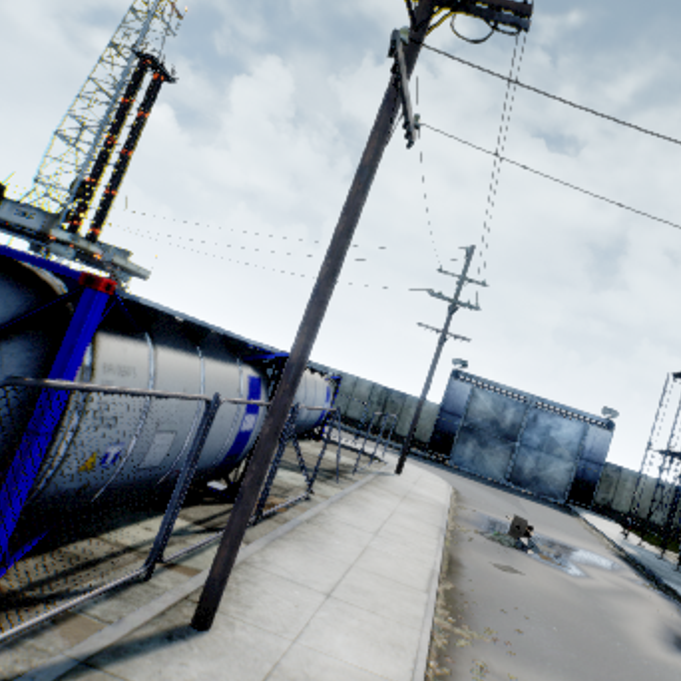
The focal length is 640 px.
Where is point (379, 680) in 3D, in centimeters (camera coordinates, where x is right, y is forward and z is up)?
(45, 683, -358)

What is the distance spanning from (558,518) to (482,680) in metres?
25.3

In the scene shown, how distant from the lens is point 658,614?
15714mm

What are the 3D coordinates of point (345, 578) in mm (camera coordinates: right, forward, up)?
(144, 9961, -3652)

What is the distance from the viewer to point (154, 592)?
7367 mm

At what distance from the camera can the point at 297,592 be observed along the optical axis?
872cm

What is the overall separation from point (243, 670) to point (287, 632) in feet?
3.92

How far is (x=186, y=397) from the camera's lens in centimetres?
690

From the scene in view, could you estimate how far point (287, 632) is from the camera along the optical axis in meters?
7.35

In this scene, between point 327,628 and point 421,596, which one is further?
point 421,596

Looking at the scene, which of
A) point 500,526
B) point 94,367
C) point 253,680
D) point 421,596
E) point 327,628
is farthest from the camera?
point 500,526

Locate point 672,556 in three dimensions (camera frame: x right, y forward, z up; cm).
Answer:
(1598, 2909, -1039)

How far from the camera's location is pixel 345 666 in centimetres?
692

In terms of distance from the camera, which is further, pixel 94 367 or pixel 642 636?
pixel 642 636

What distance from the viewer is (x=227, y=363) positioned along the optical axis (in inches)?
416

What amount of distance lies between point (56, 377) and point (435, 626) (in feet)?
21.4

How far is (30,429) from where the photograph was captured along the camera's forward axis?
615 cm

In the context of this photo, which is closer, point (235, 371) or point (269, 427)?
point (269, 427)

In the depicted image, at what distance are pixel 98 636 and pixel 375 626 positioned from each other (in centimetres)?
360

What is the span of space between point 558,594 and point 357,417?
30464 mm

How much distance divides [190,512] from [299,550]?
1.90 metres

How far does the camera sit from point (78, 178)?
2343 inches

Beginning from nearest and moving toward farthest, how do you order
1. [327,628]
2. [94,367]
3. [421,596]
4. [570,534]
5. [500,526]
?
[94,367] < [327,628] < [421,596] < [500,526] < [570,534]
